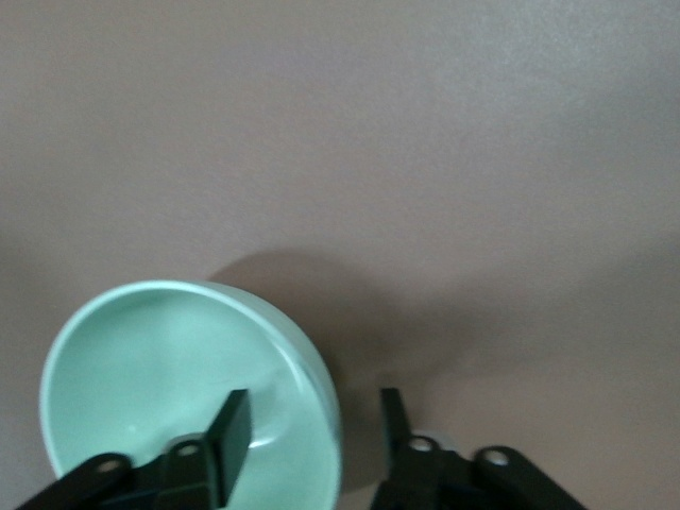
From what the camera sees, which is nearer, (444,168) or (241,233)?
(444,168)

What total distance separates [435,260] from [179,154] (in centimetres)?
13.8

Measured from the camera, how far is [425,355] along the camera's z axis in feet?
0.647

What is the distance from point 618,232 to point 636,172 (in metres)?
0.025

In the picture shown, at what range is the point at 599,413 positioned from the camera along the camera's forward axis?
0.186m

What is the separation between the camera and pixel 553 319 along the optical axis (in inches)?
7.24

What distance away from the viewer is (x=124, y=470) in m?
0.105

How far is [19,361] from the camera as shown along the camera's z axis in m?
0.246

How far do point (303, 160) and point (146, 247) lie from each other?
0.321 feet

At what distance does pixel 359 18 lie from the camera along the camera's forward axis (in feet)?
0.597

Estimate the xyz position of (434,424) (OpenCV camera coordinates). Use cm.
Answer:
(4.5, 8.2, 20.1)

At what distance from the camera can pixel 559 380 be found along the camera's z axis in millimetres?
187

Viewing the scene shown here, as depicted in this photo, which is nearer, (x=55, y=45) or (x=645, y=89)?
(x=645, y=89)

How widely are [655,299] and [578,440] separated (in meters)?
0.073

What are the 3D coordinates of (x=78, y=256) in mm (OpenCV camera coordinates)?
(-148, 0, 228)

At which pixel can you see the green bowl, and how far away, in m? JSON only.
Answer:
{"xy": [159, 361], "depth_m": 0.187}

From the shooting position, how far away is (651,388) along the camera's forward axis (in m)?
0.180
